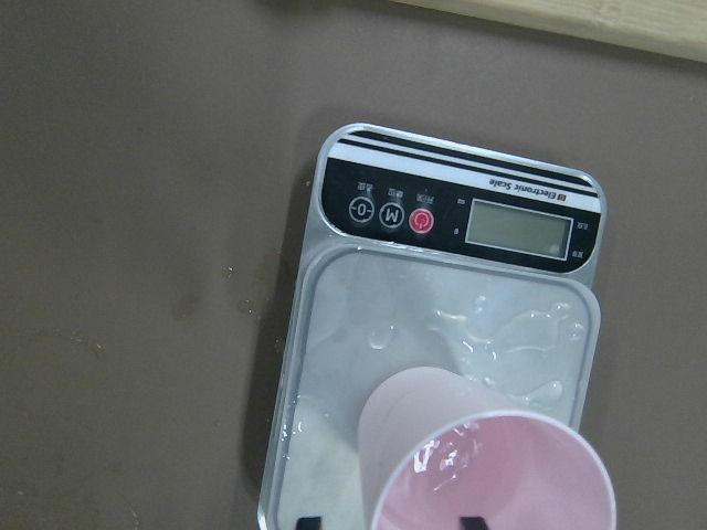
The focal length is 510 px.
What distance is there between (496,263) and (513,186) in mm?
40

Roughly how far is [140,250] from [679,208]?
291 millimetres

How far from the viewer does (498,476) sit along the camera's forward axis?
0.208 meters

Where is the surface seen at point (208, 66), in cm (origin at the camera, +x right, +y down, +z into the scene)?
(-6.8, -9.4, 24.0)

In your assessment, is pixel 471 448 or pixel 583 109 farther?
pixel 583 109

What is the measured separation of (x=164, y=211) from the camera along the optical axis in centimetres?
24.3

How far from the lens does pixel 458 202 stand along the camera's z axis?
0.245 m

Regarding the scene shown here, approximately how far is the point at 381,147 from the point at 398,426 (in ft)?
0.416

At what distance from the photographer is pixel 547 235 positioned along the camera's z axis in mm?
255

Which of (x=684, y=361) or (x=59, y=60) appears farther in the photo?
(x=684, y=361)

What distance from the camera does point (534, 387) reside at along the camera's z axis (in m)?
0.243

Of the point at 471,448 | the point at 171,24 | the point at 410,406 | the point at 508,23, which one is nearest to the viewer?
the point at 410,406

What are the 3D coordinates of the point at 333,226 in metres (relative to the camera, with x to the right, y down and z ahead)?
(-0.010, -0.019, 0.236)

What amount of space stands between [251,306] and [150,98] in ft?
0.353

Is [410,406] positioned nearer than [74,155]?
Yes

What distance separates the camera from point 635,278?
0.290m

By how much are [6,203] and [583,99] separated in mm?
290

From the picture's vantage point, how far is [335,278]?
0.730 ft

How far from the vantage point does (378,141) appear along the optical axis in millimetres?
236

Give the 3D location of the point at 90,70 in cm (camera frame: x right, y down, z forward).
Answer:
(-11.9, -9.0, 23.2)

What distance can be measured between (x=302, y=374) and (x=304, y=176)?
9.6 centimetres

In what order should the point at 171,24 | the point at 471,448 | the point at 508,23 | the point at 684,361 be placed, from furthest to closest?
the point at 684,361 > the point at 508,23 > the point at 171,24 > the point at 471,448

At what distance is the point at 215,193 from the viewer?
246mm
